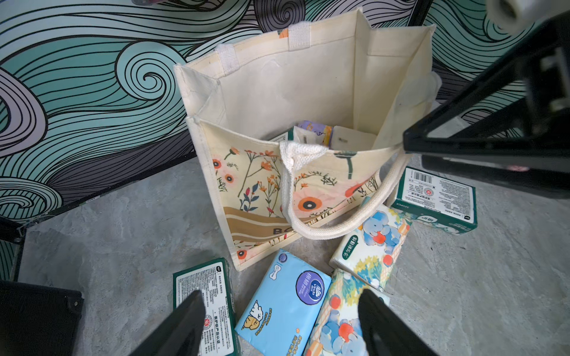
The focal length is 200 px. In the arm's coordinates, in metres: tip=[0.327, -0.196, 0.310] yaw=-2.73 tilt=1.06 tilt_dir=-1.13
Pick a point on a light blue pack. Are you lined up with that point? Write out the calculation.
Light blue pack: at (276, 323)
Where the gripper would land if it went straight down: (289, 315)
Error right in the image ~ -0.020 m
Error up in the image ~ -0.009 m
Image right, in the arm's axes = (cos(yaw), sin(yaw)) = (cos(-2.73), sin(-2.73)) = (-0.916, -0.400)
Image up, in the arm's axes = (-sin(yaw), cos(yaw)) = (0.400, -0.916)
Move = error right * image right + error up * image up = -0.020 * (-0.916, -0.400) + (-0.009) * (0.400, -0.916) = (0.015, 0.016) m
Target = tip + move = (0.327, -0.196) + (0.015, 0.016) = (0.342, -0.180) m
Distance to move = sqrt(0.015**2 + 0.016**2) = 0.022 m
Lined up (within 0.02 m)? 0.022 >= 0.02, so no
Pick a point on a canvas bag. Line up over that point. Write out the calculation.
Canvas bag: at (333, 72)
Where the gripper would land if it went straight down: (289, 315)
Error right in the image ~ 0.088 m
Error up in the image ~ 0.336 m
Image right, in the arm's axes = (cos(yaw), sin(yaw)) = (cos(-2.73), sin(-2.73)) = (-0.916, -0.400)
Image up, in the arm's axes = (-sin(yaw), cos(yaw)) = (0.400, -0.916)
Move = error right * image right + error up * image up = 0.088 * (-0.916, -0.400) + 0.336 * (0.400, -0.916) = (0.054, -0.343) m
Target = tip + move = (0.327, -0.196) + (0.054, -0.343) = (0.381, -0.539) m
Distance to move = sqrt(0.054**2 + (-0.343)**2) = 0.347 m
Lined up already (within 0.02 m)? 0.347 >= 0.02, so no
